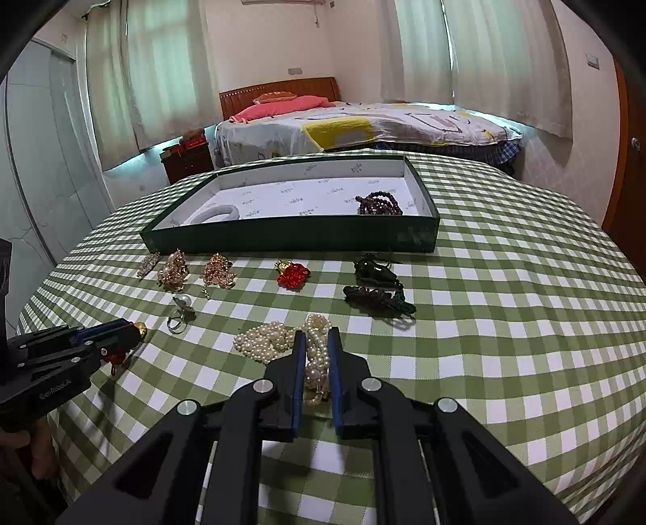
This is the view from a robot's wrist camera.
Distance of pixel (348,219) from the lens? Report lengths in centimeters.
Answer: 19.2
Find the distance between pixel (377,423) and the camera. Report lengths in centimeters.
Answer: 5.9
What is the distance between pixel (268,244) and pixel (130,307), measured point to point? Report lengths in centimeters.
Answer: 15.9
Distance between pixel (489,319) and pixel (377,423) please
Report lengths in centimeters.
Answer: 12.8
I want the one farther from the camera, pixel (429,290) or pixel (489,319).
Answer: pixel (429,290)
